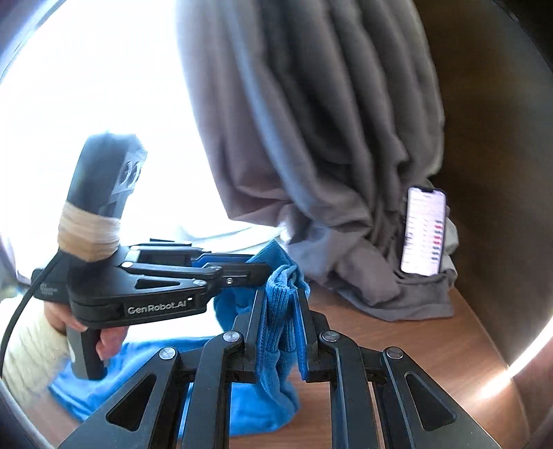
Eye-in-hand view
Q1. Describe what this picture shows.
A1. A gripper's jaws are at a piece of blue fabric on a brown surface, with a second black gripper held by a hand on the left and a lit phone resting against a heap of grey cloth behind.

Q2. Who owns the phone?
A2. I can't tell from the photo who owns it.

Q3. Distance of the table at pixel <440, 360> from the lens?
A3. Looks like 0.184 m.

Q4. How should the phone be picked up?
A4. Gently, by its side edges.

